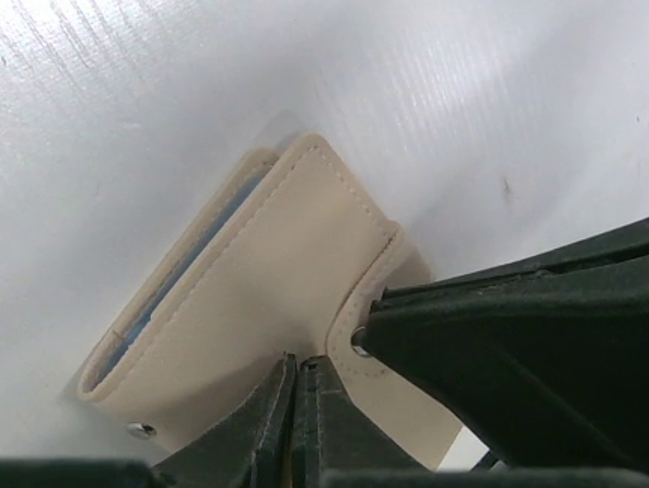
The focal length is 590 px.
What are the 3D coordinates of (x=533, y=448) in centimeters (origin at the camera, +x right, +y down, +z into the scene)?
(4.7, 4.6, 12.8)

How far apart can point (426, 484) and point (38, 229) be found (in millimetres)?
113

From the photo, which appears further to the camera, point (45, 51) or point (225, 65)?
point (225, 65)

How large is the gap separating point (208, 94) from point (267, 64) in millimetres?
17

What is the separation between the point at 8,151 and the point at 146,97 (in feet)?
0.101

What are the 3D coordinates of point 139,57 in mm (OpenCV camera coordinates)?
(-40, -40, 130)

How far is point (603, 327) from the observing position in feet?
0.339

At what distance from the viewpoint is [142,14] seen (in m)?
0.130

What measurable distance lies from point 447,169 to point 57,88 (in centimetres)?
11.2

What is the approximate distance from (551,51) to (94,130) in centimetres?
15.3

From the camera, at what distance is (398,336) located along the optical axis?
0.142 metres

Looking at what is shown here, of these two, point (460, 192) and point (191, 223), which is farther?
point (460, 192)

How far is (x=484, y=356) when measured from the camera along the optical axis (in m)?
0.126

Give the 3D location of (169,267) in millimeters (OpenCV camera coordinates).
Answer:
(-37, 6, 139)

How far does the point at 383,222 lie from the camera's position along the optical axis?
15.8cm

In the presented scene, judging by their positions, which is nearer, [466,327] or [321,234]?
[466,327]

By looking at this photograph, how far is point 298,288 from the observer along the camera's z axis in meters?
0.146

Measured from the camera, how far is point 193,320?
0.131 meters

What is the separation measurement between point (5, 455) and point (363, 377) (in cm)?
9.0

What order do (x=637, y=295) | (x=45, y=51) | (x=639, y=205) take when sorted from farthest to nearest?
(x=639, y=205) → (x=45, y=51) → (x=637, y=295)

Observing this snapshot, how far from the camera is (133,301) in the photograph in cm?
13.6

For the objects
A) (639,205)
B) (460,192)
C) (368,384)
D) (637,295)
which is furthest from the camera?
(639,205)

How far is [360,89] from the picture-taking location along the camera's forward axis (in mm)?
163
